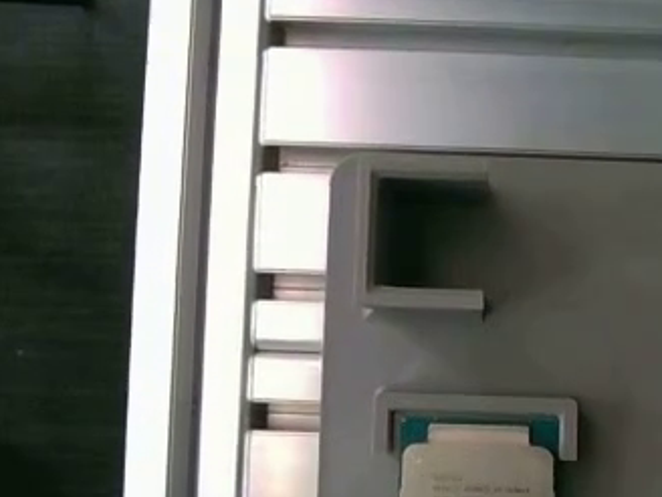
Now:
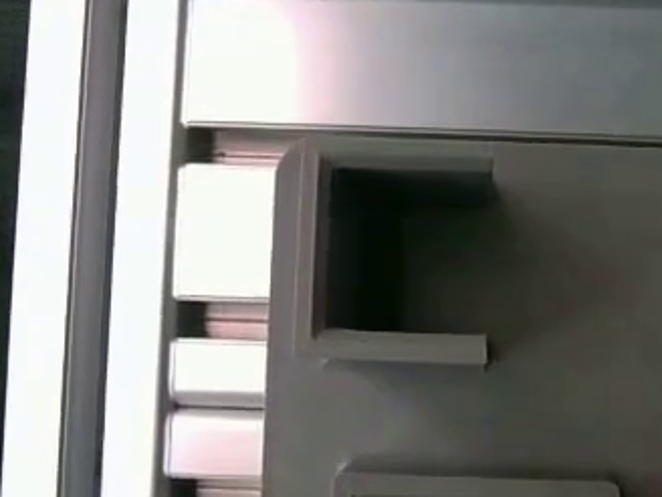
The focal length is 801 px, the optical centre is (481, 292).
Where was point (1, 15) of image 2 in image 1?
[30, 25]
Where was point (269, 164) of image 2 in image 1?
[325, 172]
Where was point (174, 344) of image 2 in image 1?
[255, 304]
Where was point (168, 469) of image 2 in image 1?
[250, 395]
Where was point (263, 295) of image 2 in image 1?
[319, 268]
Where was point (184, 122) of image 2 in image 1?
[261, 142]
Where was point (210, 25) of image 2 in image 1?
[281, 70]
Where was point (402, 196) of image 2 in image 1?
[423, 196]
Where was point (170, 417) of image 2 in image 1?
[251, 358]
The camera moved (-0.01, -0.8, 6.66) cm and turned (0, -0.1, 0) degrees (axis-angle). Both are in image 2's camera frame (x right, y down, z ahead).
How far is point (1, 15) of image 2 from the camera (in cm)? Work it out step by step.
In image 1: (30, 25)
Lens distortion: too large to triangulate
Depth by eye ≈ 104.3 cm
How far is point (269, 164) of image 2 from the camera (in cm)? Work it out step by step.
In image 1: (325, 172)
Lens distortion: small
Without the rotation = (325, 172) rotated by (0, 0.1, 0) degrees = (326, 172)
Shift in x = 326 - 269 = 57 px
Pixels from centre = 326 - 481 = -155 px
Depth = (focal length × move right - pixels from centre × move ahead) / shift = (801 × (-0.01) - (-155) × 6.66) / 57 = (-8.01 - (-1032.3)) / 57 = 1024.29 / 57 = 18.0 cm
